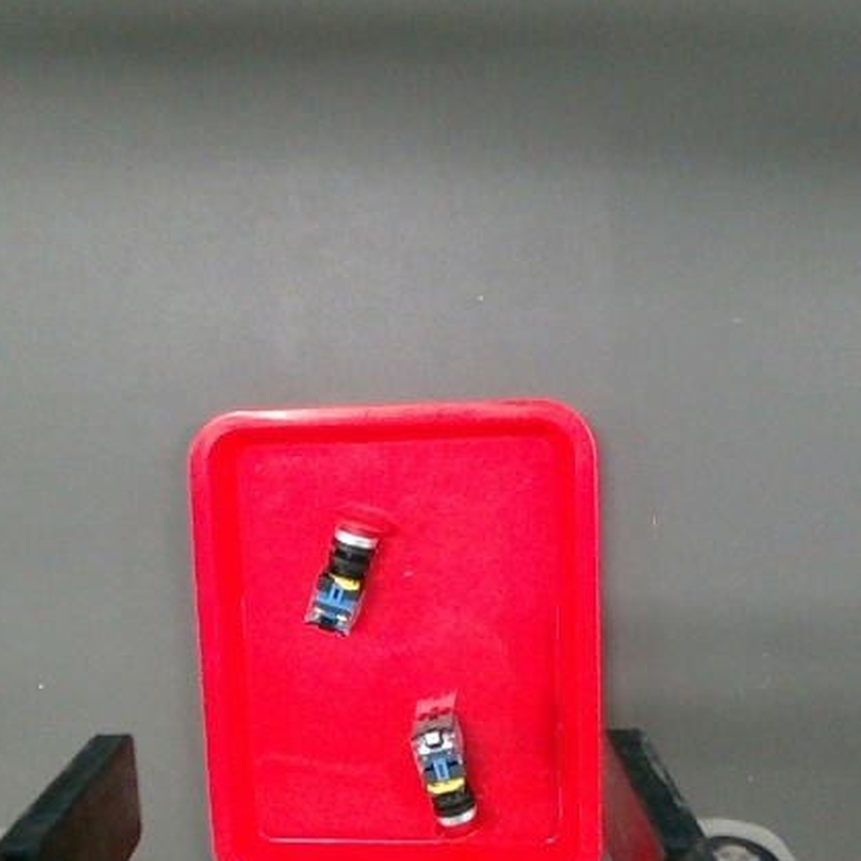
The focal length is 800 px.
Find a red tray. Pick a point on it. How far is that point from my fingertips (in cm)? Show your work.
Where the fingertips would meet: at (373, 784), depth: about 16.4 cm
Red tray: at (479, 613), depth: about 54.4 cm
Forward = object depth - fingertip depth = 54.4 - 16.4 = 38.0 cm
Right of the fingertips: about 4.9 cm
Down from the fingertips: about 2.6 cm
Straight-line distance = sqrt(forward^2 + right^2 + down^2) = sqrt(38.0^2 + 4.9^2 + 2.6^2) = 38.4 cm
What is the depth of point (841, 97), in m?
0.502
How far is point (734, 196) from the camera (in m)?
0.512
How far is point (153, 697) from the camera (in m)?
0.568
